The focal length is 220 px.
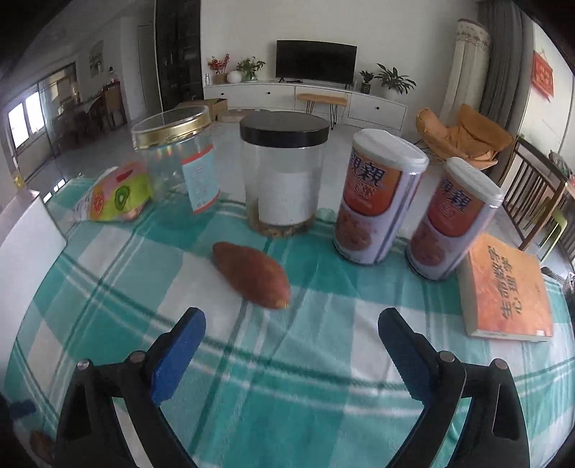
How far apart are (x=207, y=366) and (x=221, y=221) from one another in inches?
6.38

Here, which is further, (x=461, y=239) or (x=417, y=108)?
(x=417, y=108)

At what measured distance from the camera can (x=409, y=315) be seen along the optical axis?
0.592 ft

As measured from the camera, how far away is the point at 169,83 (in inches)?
80.05

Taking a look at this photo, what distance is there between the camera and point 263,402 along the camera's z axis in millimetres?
131

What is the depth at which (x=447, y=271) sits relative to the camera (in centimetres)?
18.3

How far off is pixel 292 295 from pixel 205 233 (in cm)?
12.2

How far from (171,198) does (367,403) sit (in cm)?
27.0

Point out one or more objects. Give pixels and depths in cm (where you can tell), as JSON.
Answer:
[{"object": "orange book", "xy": [507, 288]}, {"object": "black-lidded jar", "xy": [284, 173], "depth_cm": 17.6}, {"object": "fruit-print bag", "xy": [115, 198], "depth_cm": 22.2}, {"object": "gold lid", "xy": [174, 135], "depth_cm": 16.7}, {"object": "reddish-brown sweet potato", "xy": [252, 275], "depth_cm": 16.3}]

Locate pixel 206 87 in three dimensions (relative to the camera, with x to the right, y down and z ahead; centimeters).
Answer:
(-103.7, -196.9, 204.9)

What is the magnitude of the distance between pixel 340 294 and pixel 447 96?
8.231ft

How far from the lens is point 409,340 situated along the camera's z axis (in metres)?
0.07

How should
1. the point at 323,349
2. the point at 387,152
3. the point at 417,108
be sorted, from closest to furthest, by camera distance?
1. the point at 387,152
2. the point at 323,349
3. the point at 417,108

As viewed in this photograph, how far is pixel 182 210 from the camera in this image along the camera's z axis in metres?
0.23

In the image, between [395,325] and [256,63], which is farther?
[256,63]

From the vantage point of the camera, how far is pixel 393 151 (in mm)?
136

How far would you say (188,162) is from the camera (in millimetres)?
193

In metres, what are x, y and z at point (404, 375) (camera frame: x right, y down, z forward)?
(0.047, 0.053, 0.072)
